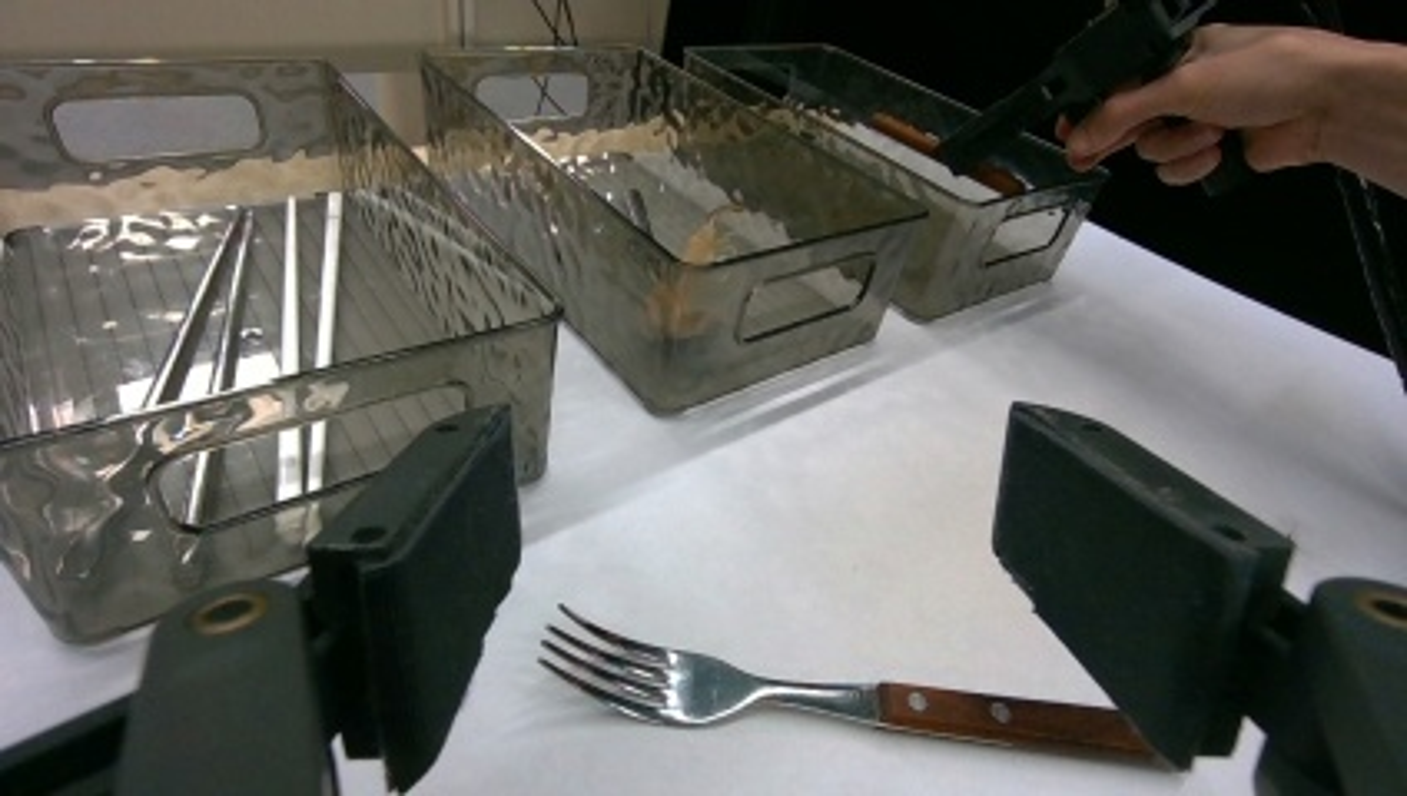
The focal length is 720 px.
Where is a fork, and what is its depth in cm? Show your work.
Location: (671, 688)
Edges: (550, 652), (1075, 752)
Span in pixels = √((1075 - 550)² + (752 - 652)²) = 534 px
Real span ≈ 16.7 cm
Distance from the camera = focal length · real span / span in pixels = 720 · 16.7 / 534 = 22.5 cm
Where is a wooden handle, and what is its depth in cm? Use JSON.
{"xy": [980, 718], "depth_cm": 21.9}
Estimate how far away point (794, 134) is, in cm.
40.4
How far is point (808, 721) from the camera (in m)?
0.219
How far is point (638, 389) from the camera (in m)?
0.318
